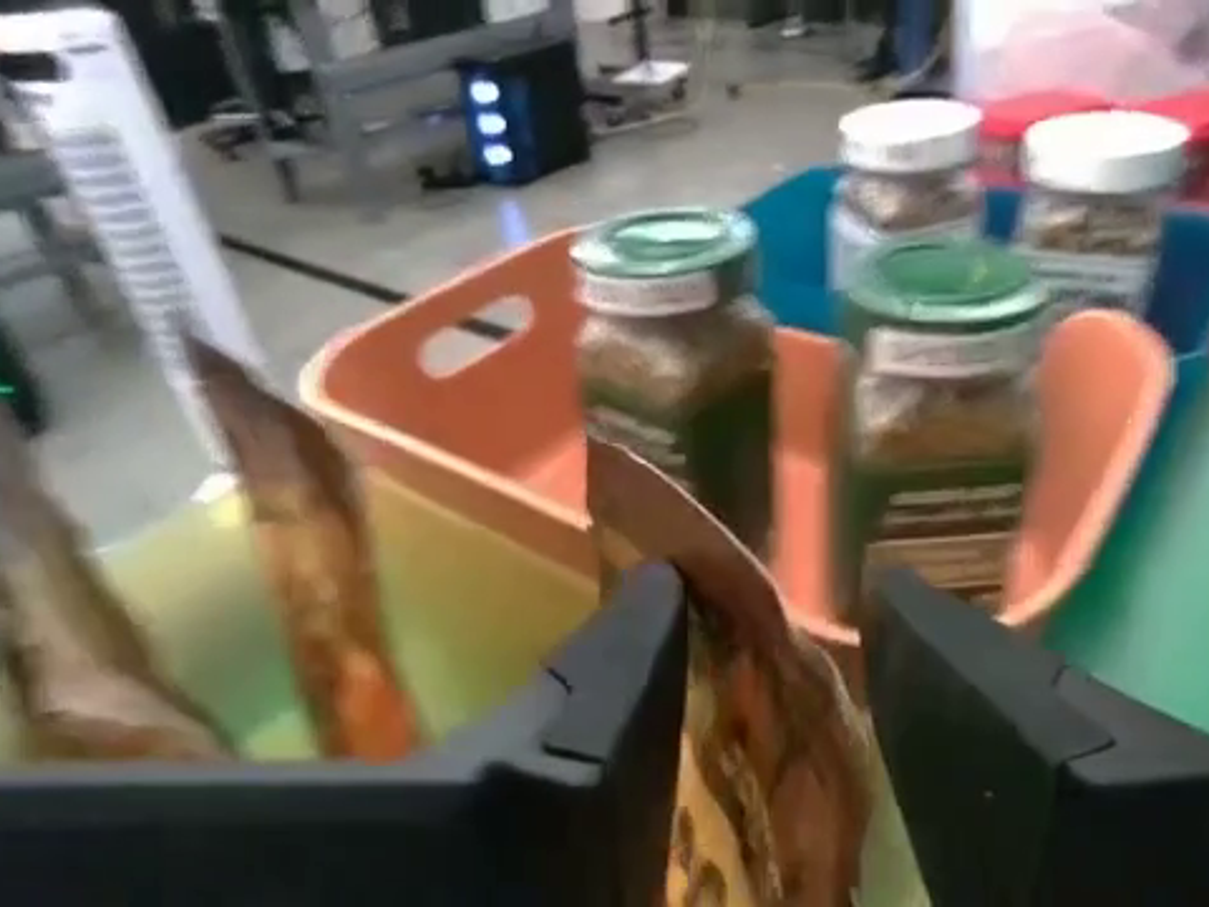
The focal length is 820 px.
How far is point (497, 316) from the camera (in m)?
0.287
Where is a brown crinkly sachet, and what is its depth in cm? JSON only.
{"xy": [293, 469], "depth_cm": 14.5}
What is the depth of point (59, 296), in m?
2.876
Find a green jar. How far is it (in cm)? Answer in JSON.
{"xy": [943, 301], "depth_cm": 16.6}
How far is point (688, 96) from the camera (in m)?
4.551
